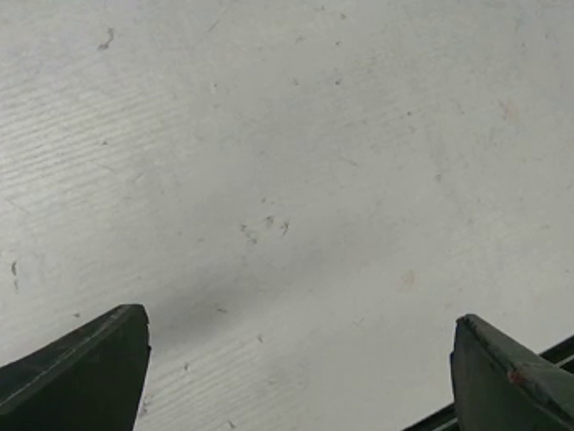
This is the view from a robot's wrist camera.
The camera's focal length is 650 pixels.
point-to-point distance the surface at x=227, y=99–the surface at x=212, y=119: 11 mm
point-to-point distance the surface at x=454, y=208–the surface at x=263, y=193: 97 mm
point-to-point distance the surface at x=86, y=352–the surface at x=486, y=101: 264 mm
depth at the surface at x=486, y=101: 324 mm
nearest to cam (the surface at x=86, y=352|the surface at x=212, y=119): the surface at x=86, y=352
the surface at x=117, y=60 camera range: 278 mm
